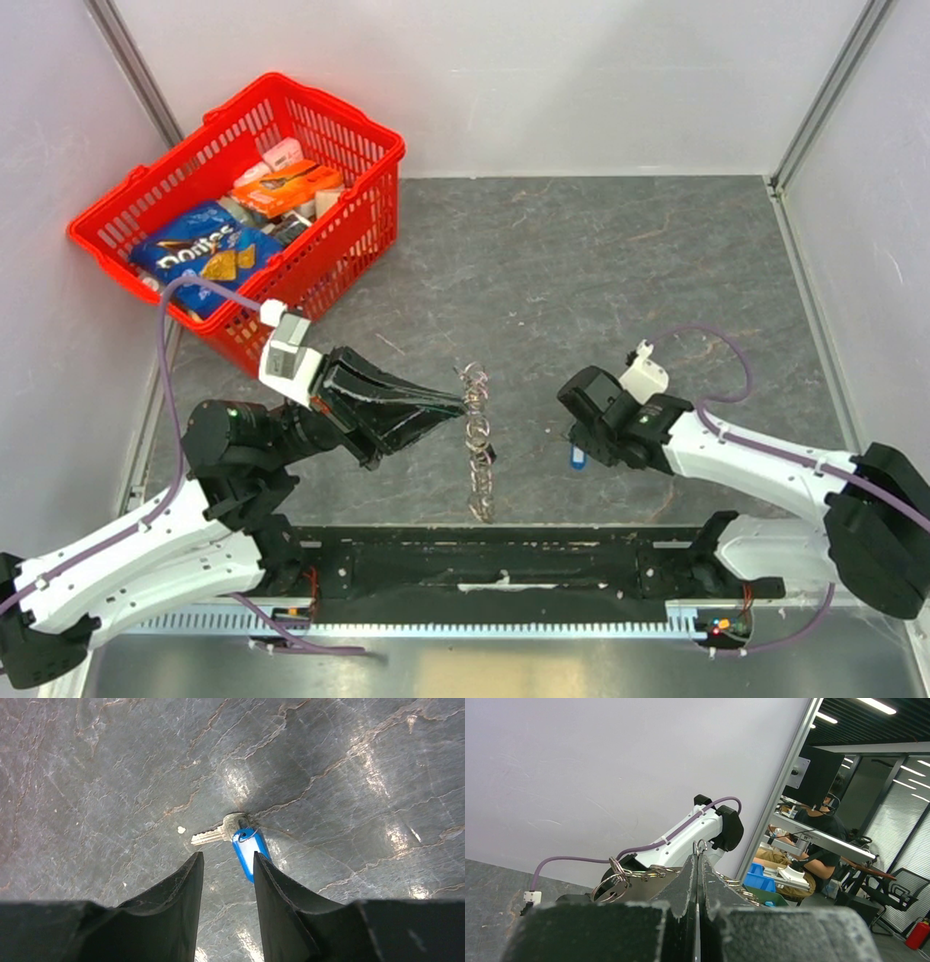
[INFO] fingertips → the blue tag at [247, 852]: 1.0 inches.
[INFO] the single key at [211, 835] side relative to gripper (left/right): Left.
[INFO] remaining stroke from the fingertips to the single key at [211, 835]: 1.2 inches.
